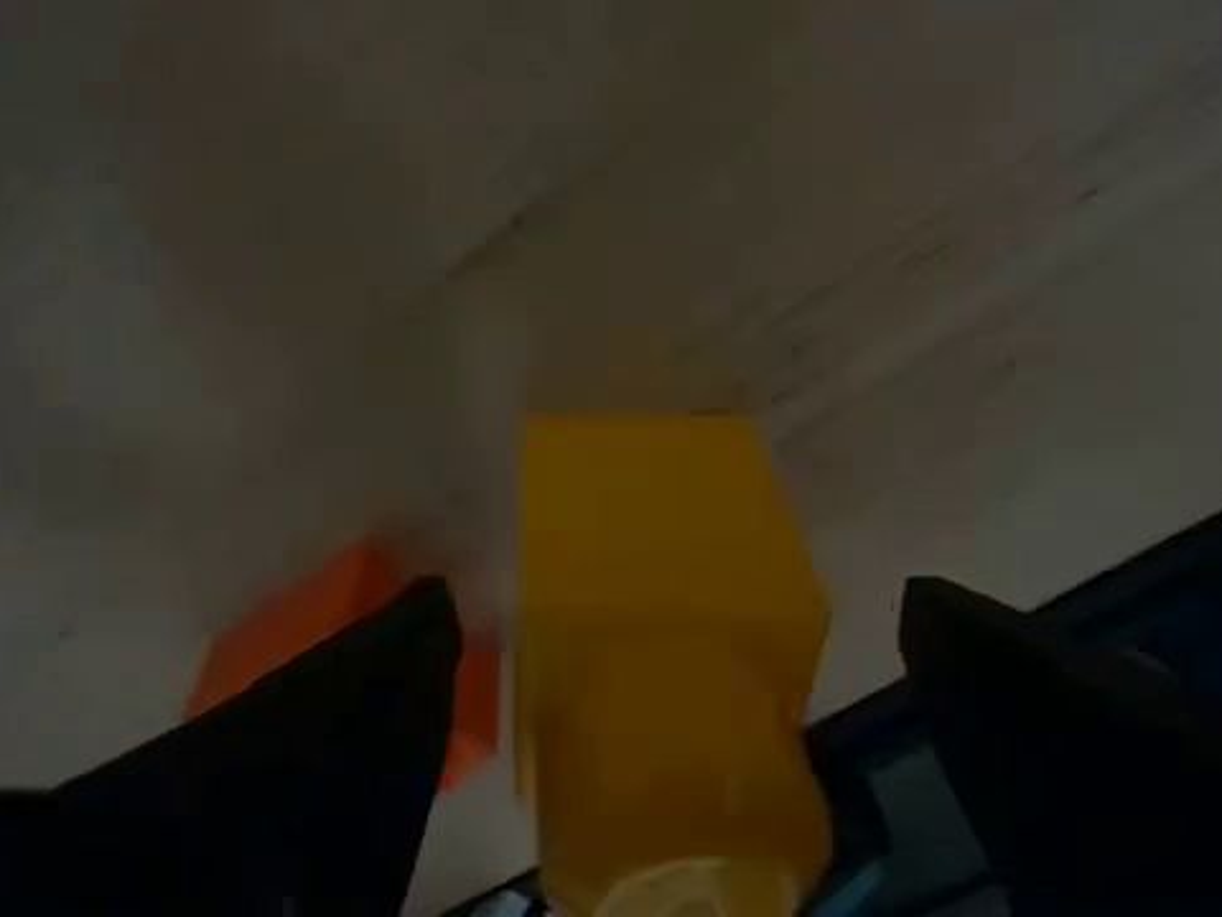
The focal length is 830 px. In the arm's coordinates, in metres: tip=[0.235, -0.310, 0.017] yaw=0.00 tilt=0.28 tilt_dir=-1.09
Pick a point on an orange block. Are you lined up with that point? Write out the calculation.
Orange block: at (294, 622)
Spot straight below the gripper: (667, 532)
Error right in the picture ≈ -0.055 m
Error up in the picture ≈ -0.007 m
Picture right, in the arm's axes = (cos(yaw), sin(yaw)) = (cos(0.00), sin(0.00)) = (1.000, 0.000)
Picture up, in the arm's axes = (-sin(yaw), cos(yaw)) = (0.000, 1.000)
Move = error right · picture right + error up · picture up = -0.055 · (1.000, 0.000) + (-0.007) · (0.000, 1.000) = (-0.055, -0.007) m
Goal = tip + move = (0.235, -0.310) + (-0.055, -0.007) = (0.180, -0.317) m
Length of the move = √((-0.055)² + (-0.007)²) = 0.055 m
Lined up (within 0.02 m)? 0.055 ≥ 0.02, so no
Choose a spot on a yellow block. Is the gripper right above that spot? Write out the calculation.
Yellow block: at (660, 599)
Spot straight below the gripper: (667, 532)
Error right in the picture ≈ -0.008 m
Error up in the picture ≈ 0.020 m, after correcting for the viewing angle (in raw pixels, the point is below the landing spot)
Picture right, in the arm's axes = (cos(yaw), sin(yaw)) = (cos(0.00), sin(0.00)) = (1.000, 0.000)
Picture up, in the arm's axes = (-sin(yaw), cos(yaw)) = (0.000, 1.000)
Move = error right · picture right + error up · picture up = -0.008 · (1.000, 0.000) + 0.020 · (0.000, 1.000) = (-0.008, 0.020) m
Goal = tip + move = (0.235, -0.310) + (-0.008, 0.020) = (0.227, -0.290) m
Length of the move = √((-0.008)² + 0.020²) = 0.022 m
Lined up (within 0.02 m)? 0.022 ≥ 0.02, so no
